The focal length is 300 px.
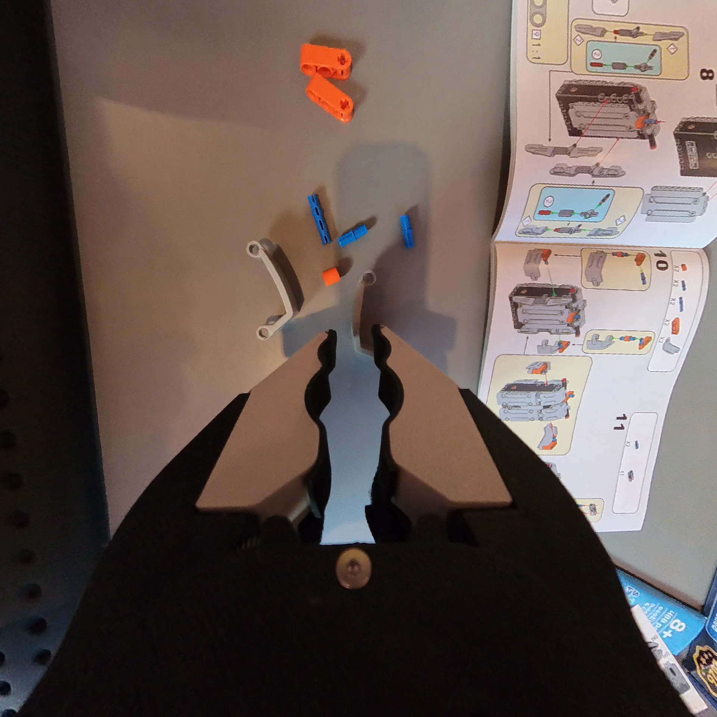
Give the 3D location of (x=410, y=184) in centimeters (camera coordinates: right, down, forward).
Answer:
(2.7, -9.1, 15.7)

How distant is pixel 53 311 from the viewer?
144 mm

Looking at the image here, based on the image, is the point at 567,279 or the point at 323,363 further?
the point at 567,279

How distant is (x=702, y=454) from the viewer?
0.656 feet

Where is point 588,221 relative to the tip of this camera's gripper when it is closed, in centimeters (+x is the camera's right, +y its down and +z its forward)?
(12.2, -5.8, 0.4)

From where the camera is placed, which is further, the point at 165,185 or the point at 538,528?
the point at 165,185

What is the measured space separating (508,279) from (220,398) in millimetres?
172

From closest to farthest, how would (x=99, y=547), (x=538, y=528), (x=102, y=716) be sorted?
(x=102, y=716) → (x=538, y=528) → (x=99, y=547)

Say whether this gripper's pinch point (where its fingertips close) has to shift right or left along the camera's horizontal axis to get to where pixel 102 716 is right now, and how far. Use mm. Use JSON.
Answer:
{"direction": "left", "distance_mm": 30}

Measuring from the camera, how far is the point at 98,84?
13.9cm

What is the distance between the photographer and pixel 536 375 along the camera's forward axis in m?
0.177

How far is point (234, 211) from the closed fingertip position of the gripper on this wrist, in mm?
87

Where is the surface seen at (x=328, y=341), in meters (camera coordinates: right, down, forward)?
(-0.012, -0.007, 0.123)

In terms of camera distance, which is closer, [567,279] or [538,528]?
[538,528]

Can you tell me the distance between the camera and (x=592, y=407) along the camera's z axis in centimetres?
18.6

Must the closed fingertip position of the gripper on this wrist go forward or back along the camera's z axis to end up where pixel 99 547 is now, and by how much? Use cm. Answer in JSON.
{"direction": "forward", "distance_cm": 2.2}

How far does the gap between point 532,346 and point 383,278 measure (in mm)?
94

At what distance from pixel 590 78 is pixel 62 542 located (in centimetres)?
35.7

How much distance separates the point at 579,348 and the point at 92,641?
0.711ft

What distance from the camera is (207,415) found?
0.172 m

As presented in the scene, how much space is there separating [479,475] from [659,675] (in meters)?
0.035

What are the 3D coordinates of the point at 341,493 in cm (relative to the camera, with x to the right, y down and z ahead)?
(-1.0, 8.4, 18.8)

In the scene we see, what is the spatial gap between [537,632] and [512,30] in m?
0.226

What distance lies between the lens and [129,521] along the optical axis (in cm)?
6.1

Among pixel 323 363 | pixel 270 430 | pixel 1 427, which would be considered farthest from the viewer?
pixel 1 427

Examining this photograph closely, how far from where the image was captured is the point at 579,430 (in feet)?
0.620

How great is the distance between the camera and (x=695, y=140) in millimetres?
147
